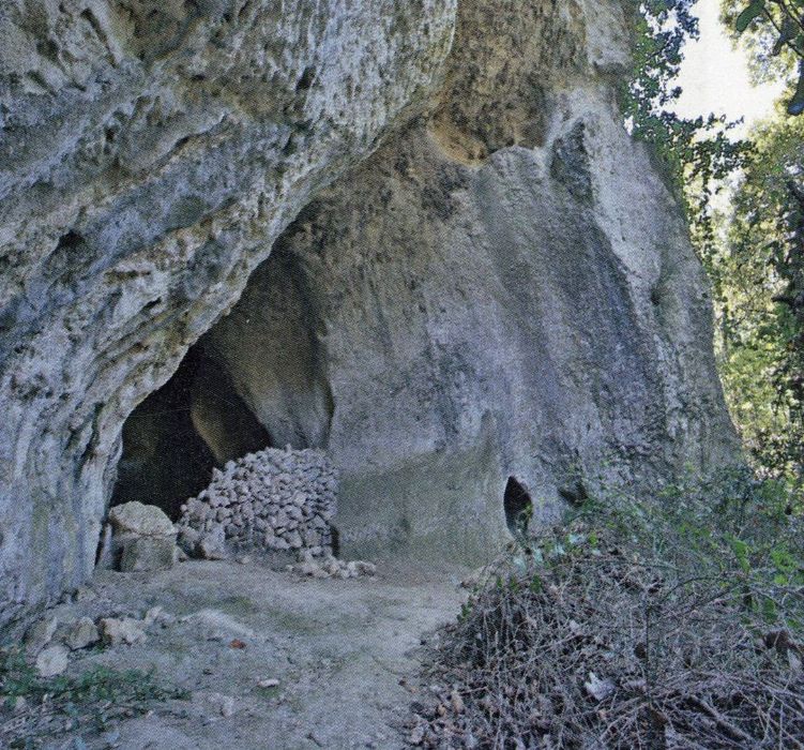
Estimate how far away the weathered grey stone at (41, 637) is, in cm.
316.8
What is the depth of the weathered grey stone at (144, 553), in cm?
450.8
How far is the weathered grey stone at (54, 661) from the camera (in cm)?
289.1
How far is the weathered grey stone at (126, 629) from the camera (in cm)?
323.0
